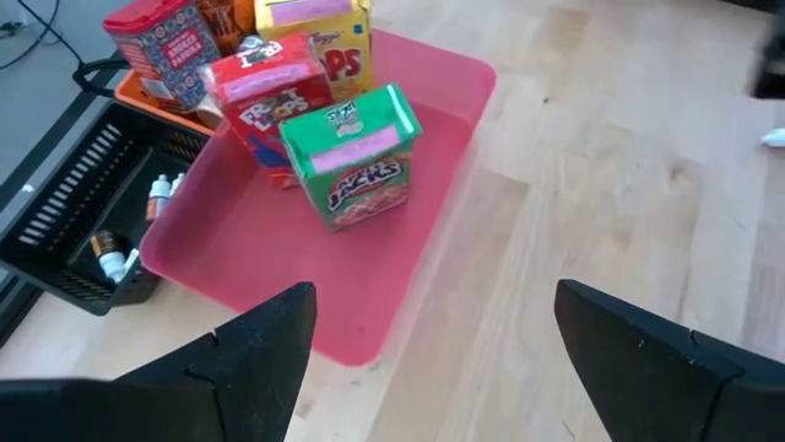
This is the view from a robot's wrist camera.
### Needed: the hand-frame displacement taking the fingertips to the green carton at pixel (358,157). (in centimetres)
3.3 centimetres left, 1.2 centimetres up, 14.0 centimetres forward

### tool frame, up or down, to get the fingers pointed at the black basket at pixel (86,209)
down

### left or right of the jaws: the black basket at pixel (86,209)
left

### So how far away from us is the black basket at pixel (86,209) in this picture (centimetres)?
approx. 34.1 centimetres

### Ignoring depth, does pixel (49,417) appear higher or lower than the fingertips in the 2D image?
lower

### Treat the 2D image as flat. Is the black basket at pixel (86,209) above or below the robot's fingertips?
above

